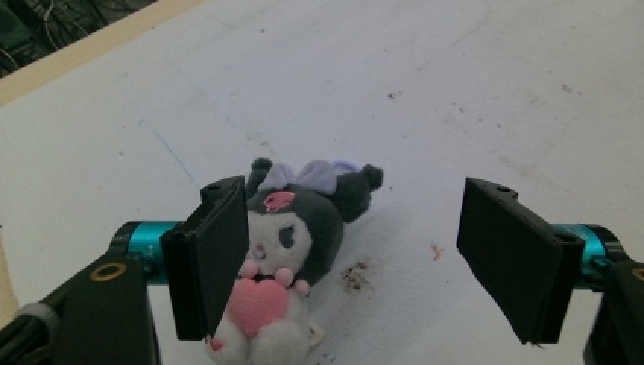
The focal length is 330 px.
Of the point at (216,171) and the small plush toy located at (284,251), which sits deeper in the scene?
the point at (216,171)
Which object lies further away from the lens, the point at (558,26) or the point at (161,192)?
the point at (558,26)
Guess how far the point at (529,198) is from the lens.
~22.9 centimeters
